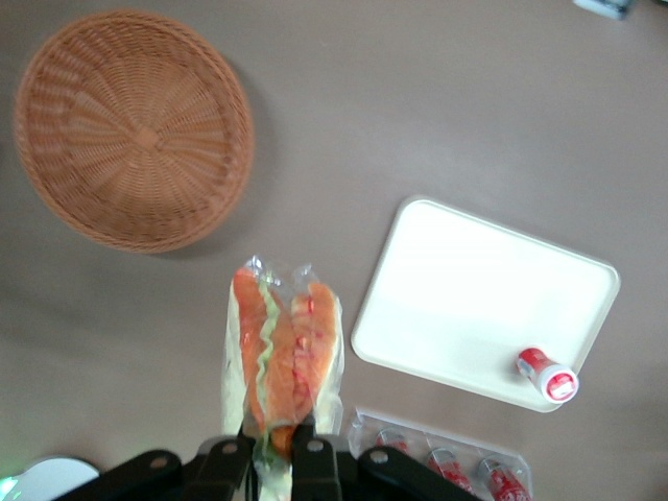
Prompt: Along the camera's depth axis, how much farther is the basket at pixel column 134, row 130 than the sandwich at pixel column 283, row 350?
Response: 38.2 centimeters

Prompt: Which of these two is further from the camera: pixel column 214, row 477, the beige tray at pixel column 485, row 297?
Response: the beige tray at pixel column 485, row 297

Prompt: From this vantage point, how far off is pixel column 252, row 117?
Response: 56.0 centimeters

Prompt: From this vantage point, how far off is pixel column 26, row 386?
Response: 61.3 centimeters

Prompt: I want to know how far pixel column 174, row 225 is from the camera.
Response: 55.7 centimeters

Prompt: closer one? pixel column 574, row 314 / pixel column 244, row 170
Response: pixel column 244, row 170

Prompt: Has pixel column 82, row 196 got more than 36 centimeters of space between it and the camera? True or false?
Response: true

